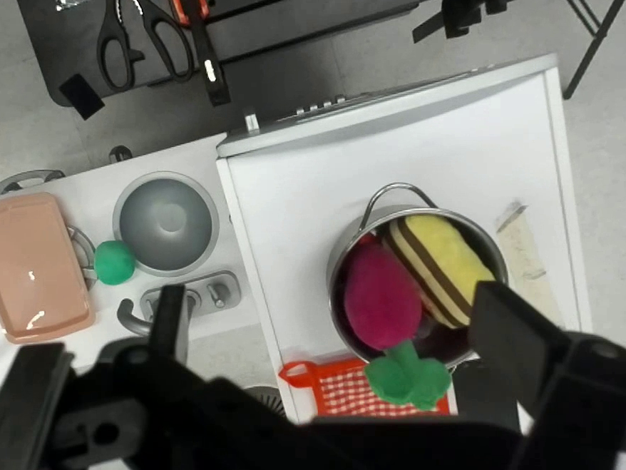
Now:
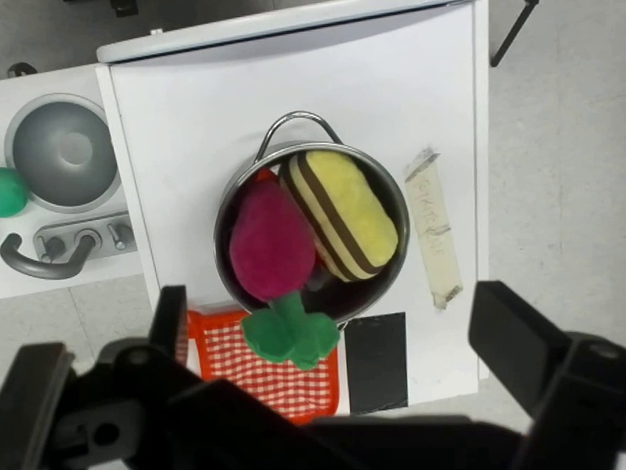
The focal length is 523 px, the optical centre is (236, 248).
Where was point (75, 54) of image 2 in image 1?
[160, 132]
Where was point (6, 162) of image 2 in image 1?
[114, 235]
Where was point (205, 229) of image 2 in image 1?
[319, 290]
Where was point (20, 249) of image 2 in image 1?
[133, 313]
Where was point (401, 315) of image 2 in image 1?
hidden
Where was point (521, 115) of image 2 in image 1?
[602, 143]
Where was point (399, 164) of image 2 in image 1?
[490, 217]
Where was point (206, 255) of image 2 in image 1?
[322, 313]
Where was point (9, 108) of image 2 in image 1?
[116, 189]
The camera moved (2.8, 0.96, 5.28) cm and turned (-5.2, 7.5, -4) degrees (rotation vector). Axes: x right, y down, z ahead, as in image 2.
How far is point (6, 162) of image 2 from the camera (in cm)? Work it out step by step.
Match in image 1: (114, 235)
Lens distortion: small
Corrected for the turn = (114, 235) rotated by (5.2, -7.5, 4) degrees = (41, 174)
Parallax in x = 41 − 6 = 35 px
Pixels from centre = 41 − 236 = -195 px
Depth = (focal length × move right − pixels from centre × move ahead) ÷ parallax = (523 × 2.8 − (-195) × 5.28) ÷ 35 = (1464.4 − (-1029.6)) ÷ 35 = 2494 ÷ 35 = 71.3 cm
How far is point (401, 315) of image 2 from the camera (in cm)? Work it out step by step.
Match in image 1: hidden, so can't triangulate
Estimated depth ≈ 39.4 cm
